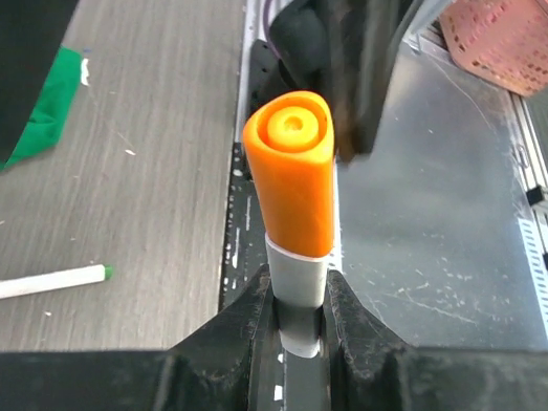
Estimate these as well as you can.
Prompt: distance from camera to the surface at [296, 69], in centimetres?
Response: 42.2

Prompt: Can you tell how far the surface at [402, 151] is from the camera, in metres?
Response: 0.611

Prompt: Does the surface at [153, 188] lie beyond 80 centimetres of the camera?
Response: No.

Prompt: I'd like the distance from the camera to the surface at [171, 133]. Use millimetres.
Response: 453

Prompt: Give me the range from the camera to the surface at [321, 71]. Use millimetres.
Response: 401

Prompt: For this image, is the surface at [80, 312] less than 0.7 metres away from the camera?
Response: Yes.

